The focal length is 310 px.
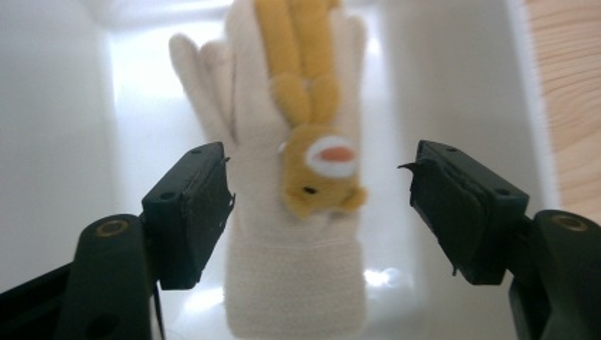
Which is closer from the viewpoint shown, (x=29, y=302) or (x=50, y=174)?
(x=29, y=302)

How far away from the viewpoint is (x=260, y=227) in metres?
0.184

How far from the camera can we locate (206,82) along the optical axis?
0.197 meters

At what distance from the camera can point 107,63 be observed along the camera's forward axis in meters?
0.196

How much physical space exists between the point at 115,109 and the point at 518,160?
0.275 m

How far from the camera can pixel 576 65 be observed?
22.8 centimetres

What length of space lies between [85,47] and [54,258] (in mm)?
130

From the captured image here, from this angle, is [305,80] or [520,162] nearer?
[305,80]

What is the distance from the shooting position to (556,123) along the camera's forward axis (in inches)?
8.76

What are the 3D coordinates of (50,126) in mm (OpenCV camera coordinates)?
(-149, -26, 182)

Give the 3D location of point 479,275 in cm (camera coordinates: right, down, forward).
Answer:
(4.5, 2.7, 7.7)

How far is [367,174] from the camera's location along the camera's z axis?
208 mm

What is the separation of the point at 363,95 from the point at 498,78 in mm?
101

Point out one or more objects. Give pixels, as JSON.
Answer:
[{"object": "cream glove", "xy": [287, 216]}]

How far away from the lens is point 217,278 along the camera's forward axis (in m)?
0.194

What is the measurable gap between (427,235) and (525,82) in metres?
0.136

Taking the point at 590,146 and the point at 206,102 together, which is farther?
the point at 590,146

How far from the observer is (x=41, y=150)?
0.179m
